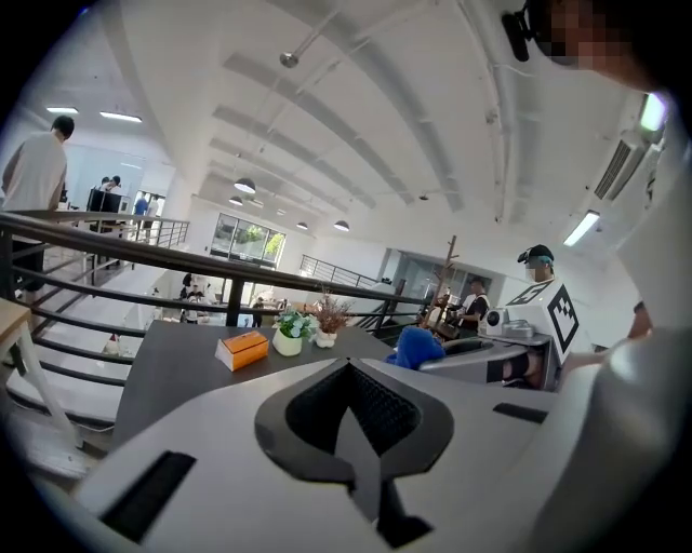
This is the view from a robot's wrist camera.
depth to the cloth at [416, 347]:
133 mm.
the closed point at [348, 364] range from camera:
99 mm.
deeper object, point [366, 378] vs point [223, 188]:
Point [223, 188].
sensor-to-point [211, 373] distance:
361 mm.
depth of point [321, 243]:
6918 mm.
range to point [218, 349]:
417 mm.
